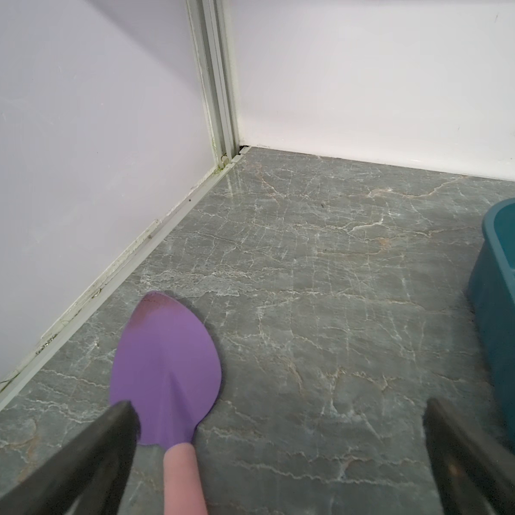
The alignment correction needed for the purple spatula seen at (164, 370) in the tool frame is 7.4 centimetres to the left and 7.0 centimetres down.
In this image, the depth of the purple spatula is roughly 20.0 centimetres.
